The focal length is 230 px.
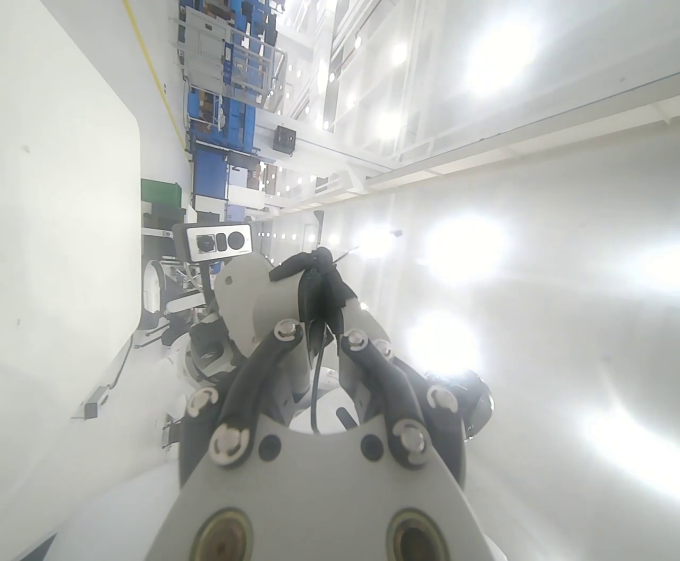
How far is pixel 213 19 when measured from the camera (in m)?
3.636

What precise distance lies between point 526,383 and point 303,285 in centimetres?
263.6

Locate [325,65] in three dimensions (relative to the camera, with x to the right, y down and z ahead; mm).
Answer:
(-25, -4780, 5308)

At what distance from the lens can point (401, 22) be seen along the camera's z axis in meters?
3.751

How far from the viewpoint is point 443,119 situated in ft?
9.461

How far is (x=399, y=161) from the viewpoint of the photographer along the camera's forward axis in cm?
365.6

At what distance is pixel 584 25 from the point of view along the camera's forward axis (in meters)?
1.738

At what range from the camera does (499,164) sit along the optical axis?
2.266 meters

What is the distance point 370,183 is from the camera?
3.834 meters

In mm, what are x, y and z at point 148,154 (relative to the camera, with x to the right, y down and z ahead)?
(-2001, -1394, 2658)

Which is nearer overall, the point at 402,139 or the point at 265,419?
the point at 265,419

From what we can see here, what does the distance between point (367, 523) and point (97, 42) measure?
2467 mm

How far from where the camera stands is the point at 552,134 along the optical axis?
1679 millimetres

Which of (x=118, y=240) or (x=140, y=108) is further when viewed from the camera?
(x=140, y=108)

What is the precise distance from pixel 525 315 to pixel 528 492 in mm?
1424

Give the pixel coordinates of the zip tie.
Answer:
[347, 252]

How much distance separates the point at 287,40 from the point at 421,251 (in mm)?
5671
